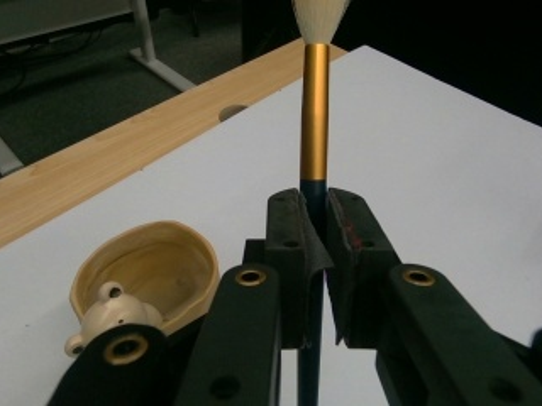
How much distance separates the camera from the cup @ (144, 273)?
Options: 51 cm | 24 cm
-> 24 cm
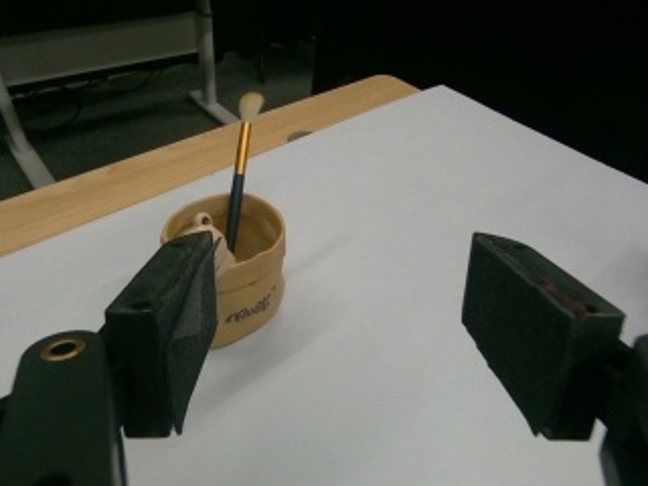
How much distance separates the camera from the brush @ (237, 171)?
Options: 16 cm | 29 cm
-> 29 cm
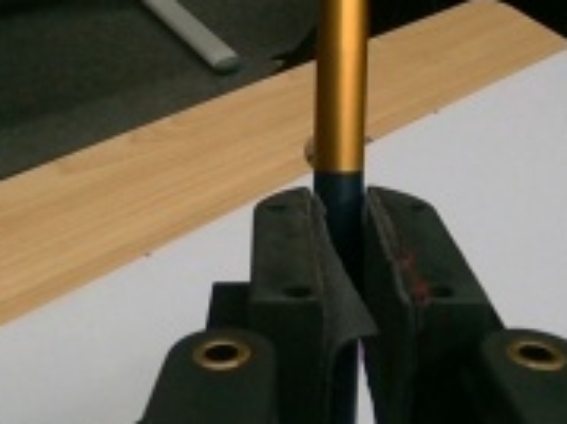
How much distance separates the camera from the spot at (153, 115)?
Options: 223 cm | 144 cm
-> 144 cm
